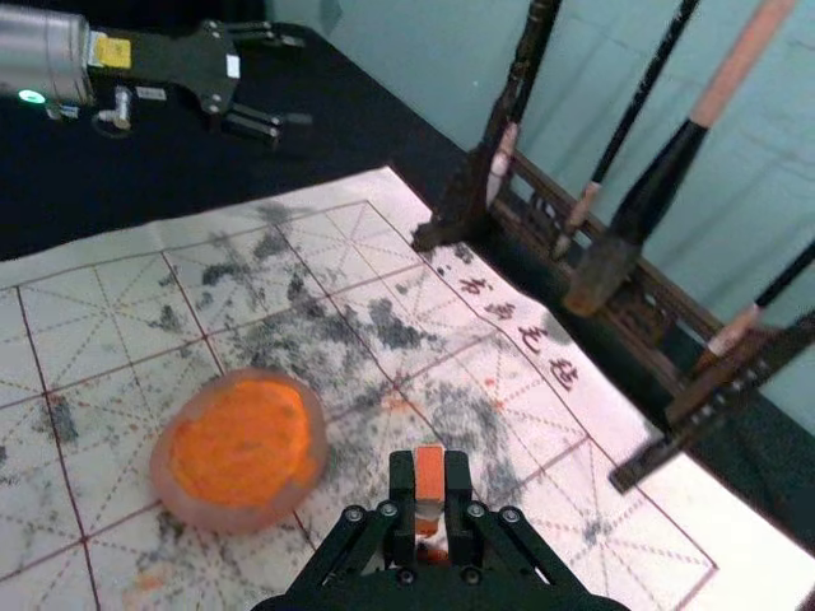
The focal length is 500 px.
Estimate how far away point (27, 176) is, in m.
0.436
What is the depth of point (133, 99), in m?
0.341
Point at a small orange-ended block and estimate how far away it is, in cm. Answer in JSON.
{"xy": [428, 455], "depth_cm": 16.0}
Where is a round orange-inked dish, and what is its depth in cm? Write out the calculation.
Position in the image: (238, 457)
Opposite edges: (181, 518), (304, 387)
Size in the image = √((304 - 181)² + (518 - 387)²) = 180 px
True size ≈ 9.9 cm
Depth = focal length × true size / size in the image = 500 × 9.9 / 180 = 27.5 cm
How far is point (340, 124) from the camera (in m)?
0.590
